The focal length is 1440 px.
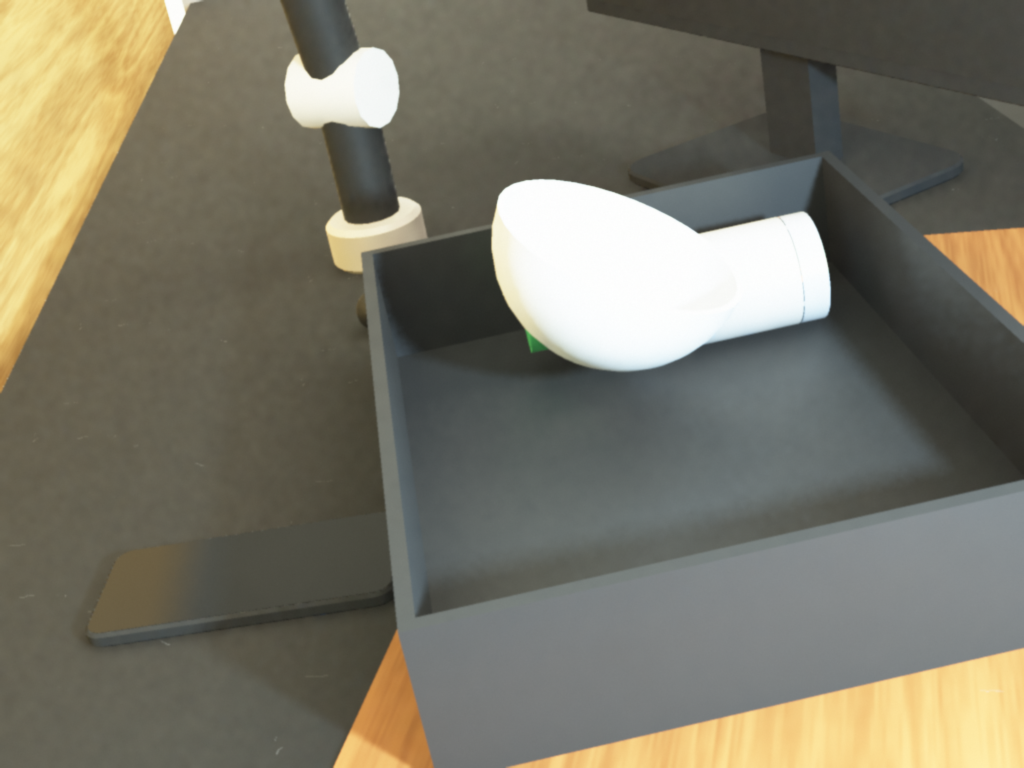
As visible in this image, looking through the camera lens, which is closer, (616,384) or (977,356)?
(977,356)

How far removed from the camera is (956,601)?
56.5cm

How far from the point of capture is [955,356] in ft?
2.42

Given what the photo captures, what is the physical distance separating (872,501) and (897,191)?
1.260 ft

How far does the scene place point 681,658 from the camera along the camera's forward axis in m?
0.56

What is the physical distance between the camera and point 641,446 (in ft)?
2.52

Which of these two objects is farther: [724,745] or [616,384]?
[616,384]

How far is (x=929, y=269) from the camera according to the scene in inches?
29.42

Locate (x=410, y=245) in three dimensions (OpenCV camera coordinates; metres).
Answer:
(-0.063, -0.085, 0.889)

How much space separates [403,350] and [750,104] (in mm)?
491

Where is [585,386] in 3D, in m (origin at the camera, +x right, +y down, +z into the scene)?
(0.043, 0.001, 0.839)

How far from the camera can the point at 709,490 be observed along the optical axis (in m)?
0.72

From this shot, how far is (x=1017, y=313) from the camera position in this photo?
0.83 m

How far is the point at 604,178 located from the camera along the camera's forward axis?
3.799ft

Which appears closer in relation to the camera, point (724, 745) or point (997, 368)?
point (724, 745)

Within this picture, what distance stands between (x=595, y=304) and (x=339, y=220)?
423 millimetres

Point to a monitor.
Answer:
[808,87]

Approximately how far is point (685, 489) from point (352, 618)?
0.581 ft
